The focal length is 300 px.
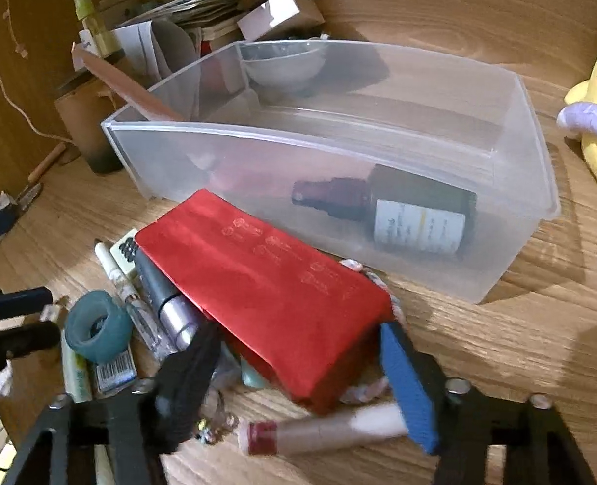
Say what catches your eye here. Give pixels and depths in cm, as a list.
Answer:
- red packet [264,288]: 12.2 cm
- dark spray bottle [401,209]: 11.3 cm
- lip tube [323,430]: 10.4 cm

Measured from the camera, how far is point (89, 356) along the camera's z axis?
124mm

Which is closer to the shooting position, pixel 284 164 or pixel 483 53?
pixel 284 164

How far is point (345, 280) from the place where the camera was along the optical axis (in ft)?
0.40

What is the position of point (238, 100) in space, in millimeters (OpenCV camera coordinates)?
(-60, -142, 276)

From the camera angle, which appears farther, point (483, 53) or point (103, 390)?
point (483, 53)

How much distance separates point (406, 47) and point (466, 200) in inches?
6.52

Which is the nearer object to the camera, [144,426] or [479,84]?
[144,426]

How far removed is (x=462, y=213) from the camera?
9.8 centimetres

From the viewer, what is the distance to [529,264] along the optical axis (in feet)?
0.46

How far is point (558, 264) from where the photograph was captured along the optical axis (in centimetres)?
13.6

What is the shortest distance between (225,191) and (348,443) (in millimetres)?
143

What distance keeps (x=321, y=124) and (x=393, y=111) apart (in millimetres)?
66

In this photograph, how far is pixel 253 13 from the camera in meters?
0.26

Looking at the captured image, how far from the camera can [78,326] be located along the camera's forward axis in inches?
5.24

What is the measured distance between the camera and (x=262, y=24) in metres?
0.26

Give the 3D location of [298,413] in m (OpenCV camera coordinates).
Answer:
(0.000, 0.074, 0.116)

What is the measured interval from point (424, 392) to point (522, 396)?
8.2cm
